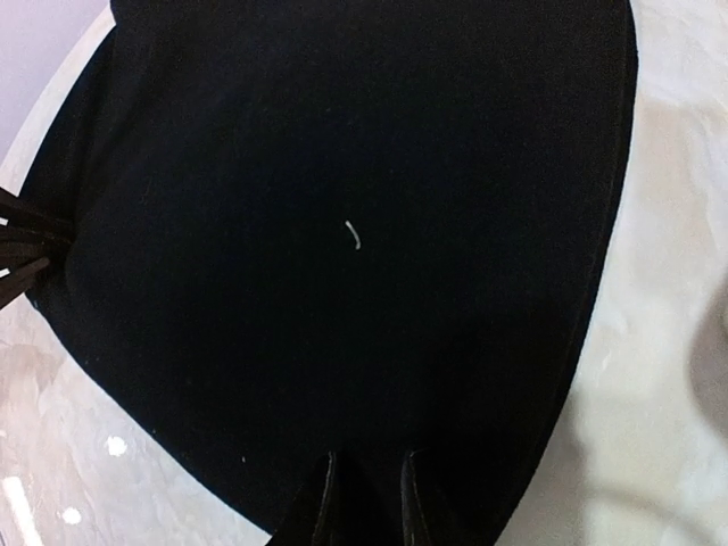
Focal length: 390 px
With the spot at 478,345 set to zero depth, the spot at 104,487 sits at 41 mm.
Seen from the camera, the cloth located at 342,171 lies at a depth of 126 mm.
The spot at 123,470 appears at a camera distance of 137 mm.
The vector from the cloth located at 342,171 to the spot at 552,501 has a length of 119 mm.
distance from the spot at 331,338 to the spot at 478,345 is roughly 43 mm
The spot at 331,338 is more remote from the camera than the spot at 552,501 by 32 mm.
